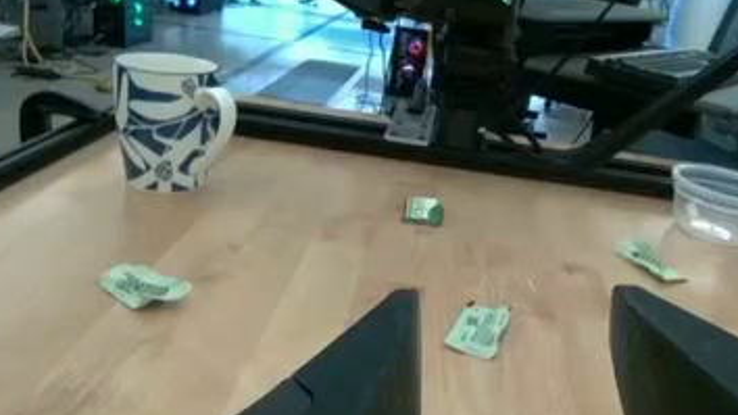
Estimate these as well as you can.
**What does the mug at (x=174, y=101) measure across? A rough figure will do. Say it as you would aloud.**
nine centimetres

